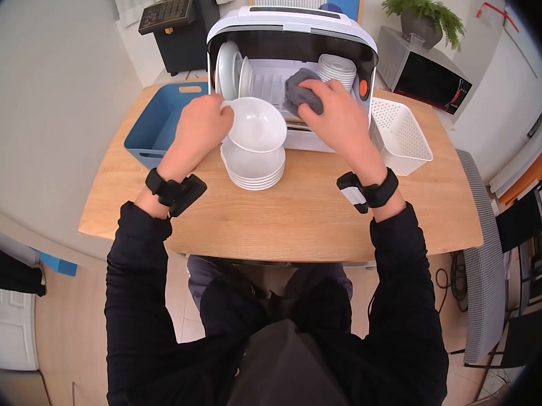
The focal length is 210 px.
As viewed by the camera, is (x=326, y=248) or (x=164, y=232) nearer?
(x=164, y=232)

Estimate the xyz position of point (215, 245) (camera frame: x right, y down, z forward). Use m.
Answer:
(-0.107, 0.083, 0.387)

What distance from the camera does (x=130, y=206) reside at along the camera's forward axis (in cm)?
23.6

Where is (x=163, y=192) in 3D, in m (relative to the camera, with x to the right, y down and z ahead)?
(-0.134, -0.013, 0.235)

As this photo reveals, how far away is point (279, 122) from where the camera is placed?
34.3cm

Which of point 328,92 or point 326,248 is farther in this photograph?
point 326,248

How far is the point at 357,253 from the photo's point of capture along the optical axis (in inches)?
15.22

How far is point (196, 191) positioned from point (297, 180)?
9.05 inches

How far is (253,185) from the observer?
0.398 meters

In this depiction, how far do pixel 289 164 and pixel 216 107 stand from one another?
0.244 meters

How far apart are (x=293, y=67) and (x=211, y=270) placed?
27.29 inches

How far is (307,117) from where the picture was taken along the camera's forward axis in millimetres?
276

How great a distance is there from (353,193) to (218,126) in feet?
0.718

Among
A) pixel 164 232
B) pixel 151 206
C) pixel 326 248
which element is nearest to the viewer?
pixel 151 206

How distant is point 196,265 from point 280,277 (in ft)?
1.732

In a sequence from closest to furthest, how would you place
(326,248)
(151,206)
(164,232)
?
1. (151,206)
2. (164,232)
3. (326,248)

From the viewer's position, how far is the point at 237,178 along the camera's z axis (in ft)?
1.280

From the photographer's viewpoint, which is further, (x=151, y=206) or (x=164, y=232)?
(x=164, y=232)

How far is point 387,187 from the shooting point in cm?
25.0

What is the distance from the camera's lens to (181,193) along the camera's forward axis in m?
0.272

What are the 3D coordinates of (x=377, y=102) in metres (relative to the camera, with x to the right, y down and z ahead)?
(0.292, -0.267, 0.460)

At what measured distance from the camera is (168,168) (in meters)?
0.238

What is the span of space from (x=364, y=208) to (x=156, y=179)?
31.4cm
